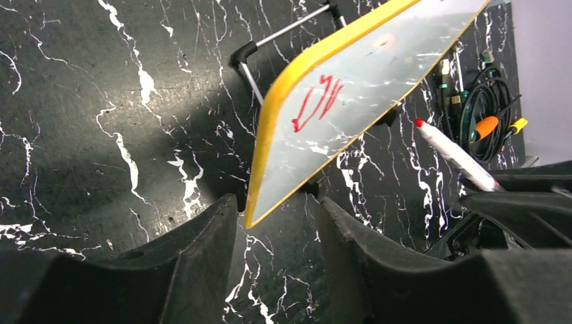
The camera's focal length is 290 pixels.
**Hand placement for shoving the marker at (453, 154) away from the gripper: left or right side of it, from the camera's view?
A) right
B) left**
B) left

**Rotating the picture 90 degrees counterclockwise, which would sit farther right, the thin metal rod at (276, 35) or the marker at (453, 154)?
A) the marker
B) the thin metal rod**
A) the marker

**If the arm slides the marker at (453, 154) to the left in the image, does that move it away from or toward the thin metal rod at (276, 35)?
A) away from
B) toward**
B) toward

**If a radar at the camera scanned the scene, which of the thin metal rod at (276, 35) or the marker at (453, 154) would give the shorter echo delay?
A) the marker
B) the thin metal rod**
A) the marker

